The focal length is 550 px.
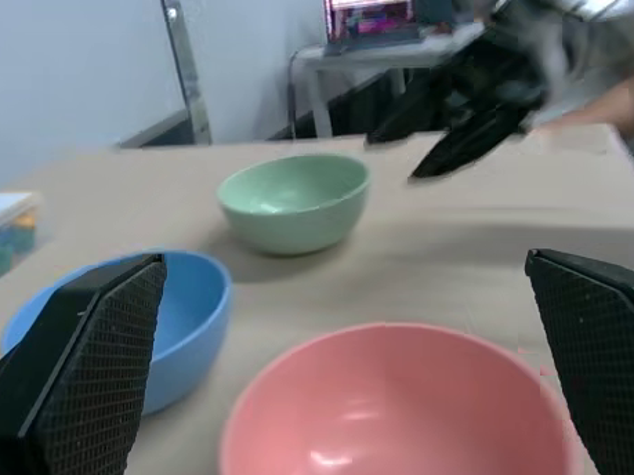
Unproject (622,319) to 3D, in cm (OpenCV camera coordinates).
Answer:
(4.2, 1.1, 7.5)

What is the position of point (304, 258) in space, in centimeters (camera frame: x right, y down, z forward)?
(-1.1, 1.8, 45.6)

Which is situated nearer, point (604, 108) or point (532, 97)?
point (532, 97)

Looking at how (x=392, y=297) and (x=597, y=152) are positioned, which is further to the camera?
(x=597, y=152)

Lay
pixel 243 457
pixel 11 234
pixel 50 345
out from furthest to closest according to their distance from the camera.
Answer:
pixel 11 234
pixel 243 457
pixel 50 345

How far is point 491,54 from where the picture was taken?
1.133ft

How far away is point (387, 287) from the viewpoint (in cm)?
39.8

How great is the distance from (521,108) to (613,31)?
78 mm

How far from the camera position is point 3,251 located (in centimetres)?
52.3

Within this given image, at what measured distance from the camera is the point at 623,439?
77 millimetres

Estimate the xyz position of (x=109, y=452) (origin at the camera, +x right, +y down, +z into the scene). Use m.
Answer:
(-0.029, 0.030, 0.074)

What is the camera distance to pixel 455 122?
363 millimetres

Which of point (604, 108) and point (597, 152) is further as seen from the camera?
point (604, 108)

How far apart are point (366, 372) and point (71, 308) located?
240 mm

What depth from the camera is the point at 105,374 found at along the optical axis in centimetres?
7.3

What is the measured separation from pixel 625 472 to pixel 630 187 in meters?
0.489

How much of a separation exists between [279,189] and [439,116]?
0.216 meters

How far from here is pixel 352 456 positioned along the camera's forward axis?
269 mm

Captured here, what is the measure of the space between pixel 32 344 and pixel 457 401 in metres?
0.243

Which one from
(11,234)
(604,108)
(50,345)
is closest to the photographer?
(50,345)

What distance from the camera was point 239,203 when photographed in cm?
52.1

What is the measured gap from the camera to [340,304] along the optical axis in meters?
0.389

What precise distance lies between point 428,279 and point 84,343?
350 millimetres
